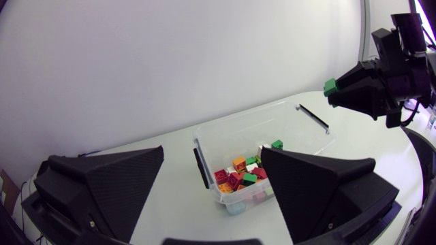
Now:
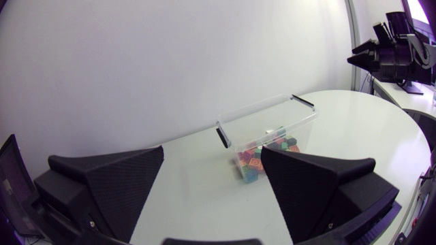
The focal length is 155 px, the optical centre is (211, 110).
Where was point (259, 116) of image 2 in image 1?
[253, 128]
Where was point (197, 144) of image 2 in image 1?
[171, 151]
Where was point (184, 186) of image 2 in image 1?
[154, 210]
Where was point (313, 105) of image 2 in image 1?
[327, 127]
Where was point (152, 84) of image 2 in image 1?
[117, 72]
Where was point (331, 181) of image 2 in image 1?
on the gripper
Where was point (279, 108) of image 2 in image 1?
[279, 119]
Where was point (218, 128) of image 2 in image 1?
[195, 148]
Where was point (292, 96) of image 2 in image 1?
[299, 107]
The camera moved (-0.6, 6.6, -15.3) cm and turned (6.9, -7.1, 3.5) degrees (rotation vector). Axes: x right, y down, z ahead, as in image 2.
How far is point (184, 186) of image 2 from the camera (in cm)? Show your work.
Match in image 1: (154, 210)
Lens distortion: too large to triangulate
Estimated depth ≈ 47.2 cm
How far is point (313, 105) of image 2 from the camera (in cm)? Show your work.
Match in image 1: (327, 127)
Lens distortion: too large to triangulate
Estimated depth ≈ 39.6 cm
